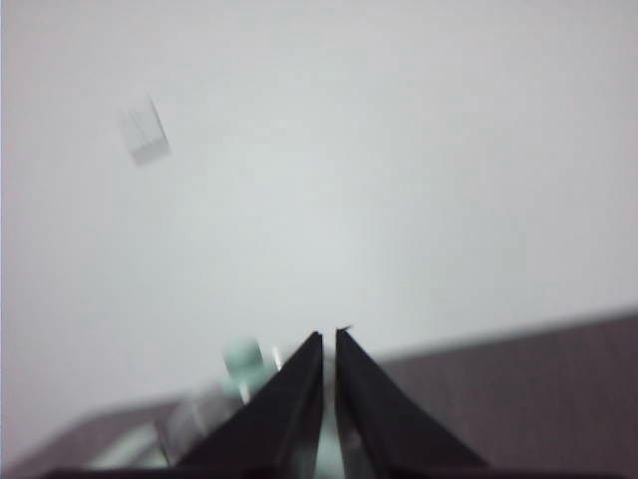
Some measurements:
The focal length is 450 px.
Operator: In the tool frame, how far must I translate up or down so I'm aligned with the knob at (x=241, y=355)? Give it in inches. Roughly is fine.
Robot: 6 in down
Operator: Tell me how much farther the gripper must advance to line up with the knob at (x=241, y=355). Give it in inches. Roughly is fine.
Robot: About 8 in
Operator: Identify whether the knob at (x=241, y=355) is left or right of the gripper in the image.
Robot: Left
